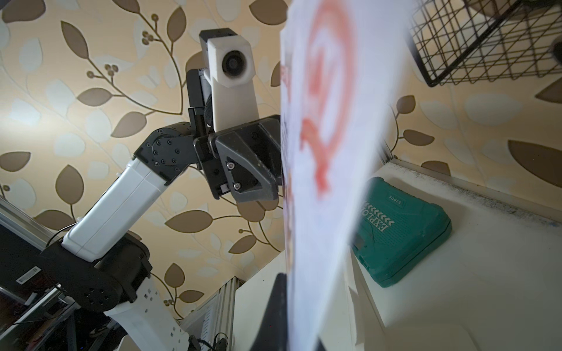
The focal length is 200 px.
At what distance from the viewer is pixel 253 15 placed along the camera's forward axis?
568 millimetres

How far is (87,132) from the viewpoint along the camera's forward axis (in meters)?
0.564

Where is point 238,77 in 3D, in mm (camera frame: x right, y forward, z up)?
(-43, 180, 81)

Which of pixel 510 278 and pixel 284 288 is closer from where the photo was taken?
pixel 284 288

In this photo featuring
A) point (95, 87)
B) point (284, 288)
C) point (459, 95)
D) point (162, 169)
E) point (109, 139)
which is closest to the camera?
point (284, 288)

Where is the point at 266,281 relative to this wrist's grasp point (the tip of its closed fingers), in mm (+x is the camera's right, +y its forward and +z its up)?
(-64, 556, -288)

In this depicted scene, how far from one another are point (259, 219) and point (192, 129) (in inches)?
20.25

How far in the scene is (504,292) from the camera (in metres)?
0.297

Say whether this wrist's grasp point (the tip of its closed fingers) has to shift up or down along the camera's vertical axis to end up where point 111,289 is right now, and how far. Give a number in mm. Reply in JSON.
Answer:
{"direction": "down", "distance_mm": 128}

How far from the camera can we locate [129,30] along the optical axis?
51.5cm

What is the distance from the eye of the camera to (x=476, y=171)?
0.435 metres

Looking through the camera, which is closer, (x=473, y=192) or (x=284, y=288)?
(x=284, y=288)

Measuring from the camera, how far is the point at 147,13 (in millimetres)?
512

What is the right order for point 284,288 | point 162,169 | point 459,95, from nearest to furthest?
point 284,288
point 162,169
point 459,95

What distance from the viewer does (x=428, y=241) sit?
386mm

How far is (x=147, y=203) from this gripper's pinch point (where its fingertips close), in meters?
0.298

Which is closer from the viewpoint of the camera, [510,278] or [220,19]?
[510,278]

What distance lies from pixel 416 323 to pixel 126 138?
32.02 inches

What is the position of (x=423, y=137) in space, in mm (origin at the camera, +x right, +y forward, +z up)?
(358, 512, 83)

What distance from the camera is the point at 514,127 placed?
316 millimetres

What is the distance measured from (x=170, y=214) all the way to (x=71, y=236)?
0.391m

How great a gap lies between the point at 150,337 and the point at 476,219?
0.688 metres

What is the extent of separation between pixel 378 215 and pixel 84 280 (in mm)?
571

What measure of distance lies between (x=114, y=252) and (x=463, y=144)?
2.317 feet

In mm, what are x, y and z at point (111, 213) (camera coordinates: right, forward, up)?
(-262, 296, -59)

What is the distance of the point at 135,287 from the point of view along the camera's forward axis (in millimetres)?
367

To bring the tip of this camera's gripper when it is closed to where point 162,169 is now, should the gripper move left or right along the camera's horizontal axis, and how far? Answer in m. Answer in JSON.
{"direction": "left", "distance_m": 0.181}
